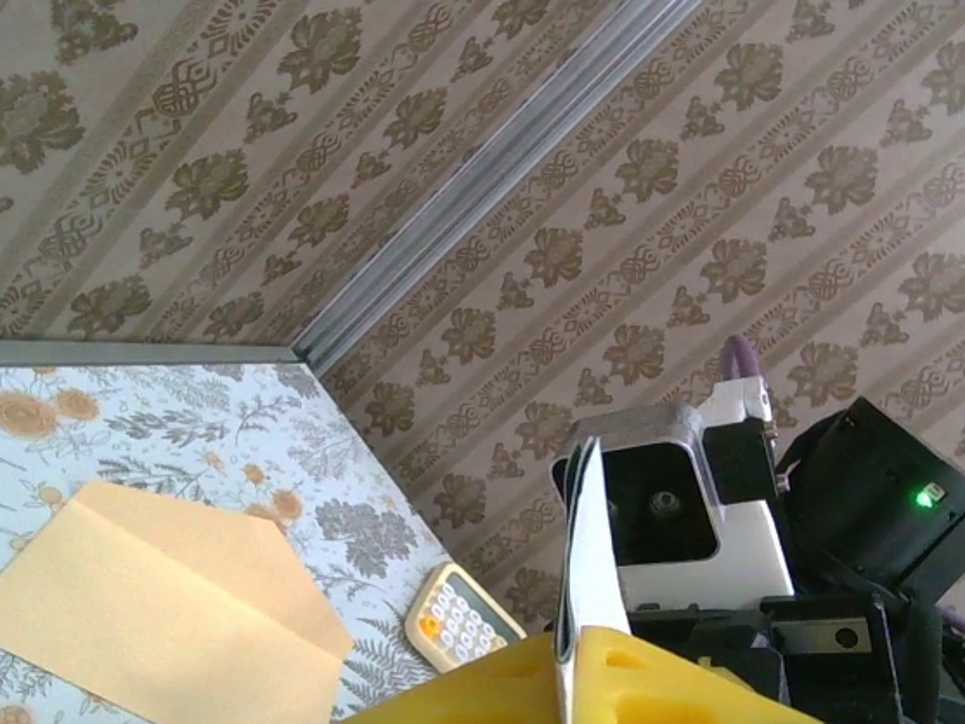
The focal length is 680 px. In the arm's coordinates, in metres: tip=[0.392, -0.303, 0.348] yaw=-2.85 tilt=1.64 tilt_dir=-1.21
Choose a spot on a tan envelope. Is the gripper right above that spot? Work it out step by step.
Tan envelope: pixel (153, 617)
Spot straight below the gripper: below the picture
Offset right in the picture ~ -0.040 m
Offset up in the picture ~ 0.274 m
Picture right, in the arm's axes = (cos(yaw), sin(yaw)) = (cos(-2.85), sin(-2.85)) = (-0.958, -0.287)
Picture up, in the arm's axes = (-sin(yaw), cos(yaw)) = (0.287, -0.958)
Move = offset right * picture right + offset up * picture up = -0.040 * (-0.958, -0.287) + 0.274 * (0.287, -0.958) = (0.117, -0.251) m
New position = tip + move = (0.392, -0.303) + (0.117, -0.251) = (0.509, -0.554) m
Length of the move = sqrt(0.117**2 + (-0.251)**2) = 0.277 m
Lined up (within 0.02 m)? 0.277 >= 0.02, so no
